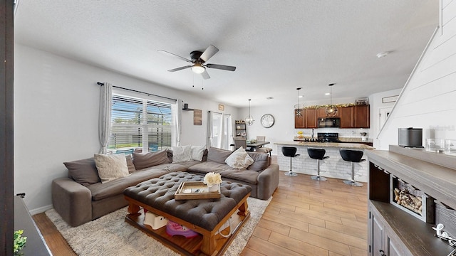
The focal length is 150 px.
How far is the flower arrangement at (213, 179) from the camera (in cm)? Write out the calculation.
Edges: (203, 180), (221, 180)
Actual size ≈ 22.8 cm
Size in pixels = 221 − 203 = 18 px
Depth = focal length × actual size ÷ size in pixels = 150 × 22.8 ÷ 18 = 190.0 cm
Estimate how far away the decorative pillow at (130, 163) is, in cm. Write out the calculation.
Edges: (127, 155), (133, 173)
Actual size ≈ 37.6 cm
Size in pixels = √((133 − 127)² + (173 − 155)²) = 19 px
Depth = focal length × actual size ÷ size in pixels = 150 × 37.6 ÷ 19 = 296.8 cm
